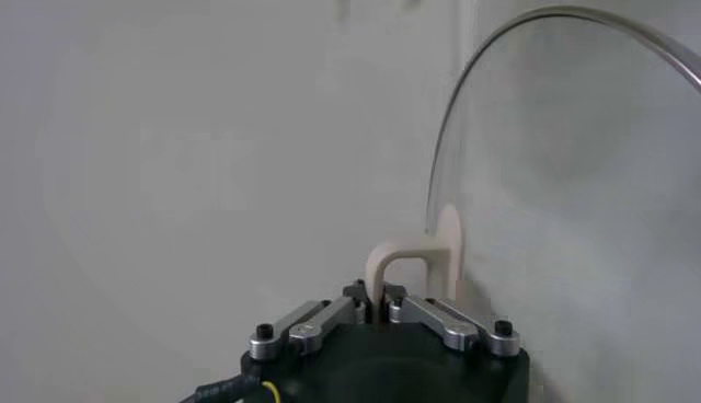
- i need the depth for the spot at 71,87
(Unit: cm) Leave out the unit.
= 54.6
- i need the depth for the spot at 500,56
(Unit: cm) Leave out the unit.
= 41.0
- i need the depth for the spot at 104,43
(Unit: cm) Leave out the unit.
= 53.2
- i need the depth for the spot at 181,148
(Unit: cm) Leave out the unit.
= 58.0
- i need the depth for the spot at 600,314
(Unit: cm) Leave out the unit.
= 28.9
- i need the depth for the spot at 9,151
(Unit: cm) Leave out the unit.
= 56.7
